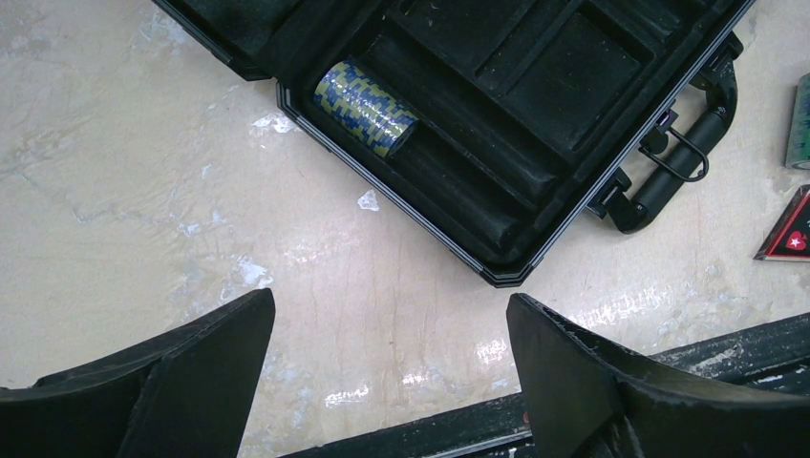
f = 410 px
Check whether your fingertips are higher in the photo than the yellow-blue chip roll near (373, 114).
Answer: no
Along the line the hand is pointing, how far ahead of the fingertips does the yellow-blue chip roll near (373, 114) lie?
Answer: 6.5 in
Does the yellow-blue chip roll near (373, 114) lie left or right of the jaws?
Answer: left
